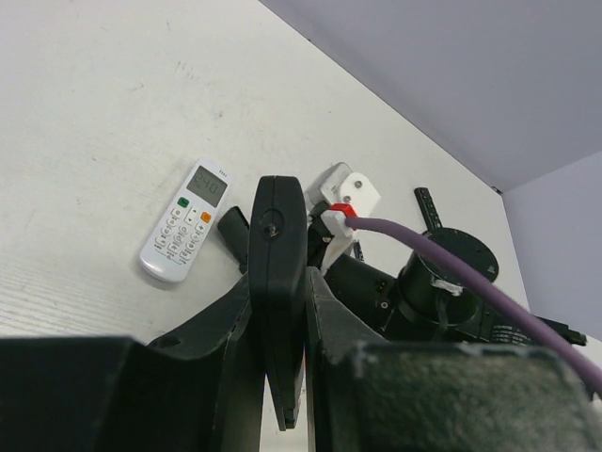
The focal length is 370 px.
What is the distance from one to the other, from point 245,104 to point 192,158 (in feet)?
0.44

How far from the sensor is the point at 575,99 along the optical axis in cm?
75.9

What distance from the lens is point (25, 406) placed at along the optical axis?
0.03 metres

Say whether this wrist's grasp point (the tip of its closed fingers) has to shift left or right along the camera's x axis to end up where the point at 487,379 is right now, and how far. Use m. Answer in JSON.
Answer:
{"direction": "right", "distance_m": 0.021}

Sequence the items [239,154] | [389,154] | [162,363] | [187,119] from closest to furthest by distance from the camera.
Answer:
[162,363] → [187,119] → [239,154] → [389,154]

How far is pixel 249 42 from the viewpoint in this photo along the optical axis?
0.56 meters

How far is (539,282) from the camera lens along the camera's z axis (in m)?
0.88

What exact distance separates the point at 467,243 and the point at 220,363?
223mm

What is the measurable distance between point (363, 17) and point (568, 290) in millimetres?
734

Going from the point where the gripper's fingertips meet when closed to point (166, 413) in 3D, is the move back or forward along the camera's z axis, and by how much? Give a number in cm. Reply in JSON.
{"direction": "back", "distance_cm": 9.9}

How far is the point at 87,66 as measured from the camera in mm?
374

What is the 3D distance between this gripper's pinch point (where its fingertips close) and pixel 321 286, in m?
0.03

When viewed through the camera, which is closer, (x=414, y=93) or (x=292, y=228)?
(x=292, y=228)

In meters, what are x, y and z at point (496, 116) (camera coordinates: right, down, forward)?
(0.443, -0.255, 0.823)

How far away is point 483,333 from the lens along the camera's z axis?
0.26 m

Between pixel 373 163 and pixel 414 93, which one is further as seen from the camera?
pixel 414 93

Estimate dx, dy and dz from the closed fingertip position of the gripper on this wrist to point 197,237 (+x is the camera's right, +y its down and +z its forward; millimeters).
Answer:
(-93, -10, 206)

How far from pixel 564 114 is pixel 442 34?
34.9 cm

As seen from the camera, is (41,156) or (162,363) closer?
(162,363)

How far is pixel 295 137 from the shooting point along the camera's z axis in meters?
0.54

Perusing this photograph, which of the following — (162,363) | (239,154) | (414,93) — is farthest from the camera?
(414,93)

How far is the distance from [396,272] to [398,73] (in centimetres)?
43.3

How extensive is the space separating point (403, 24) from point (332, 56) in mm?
140

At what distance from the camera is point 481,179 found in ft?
3.29

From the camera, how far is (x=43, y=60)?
0.35 metres

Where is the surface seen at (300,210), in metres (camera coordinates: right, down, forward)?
(0.000, -0.005, 0.087)

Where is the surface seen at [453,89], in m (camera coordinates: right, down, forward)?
(0.327, -0.296, 0.776)
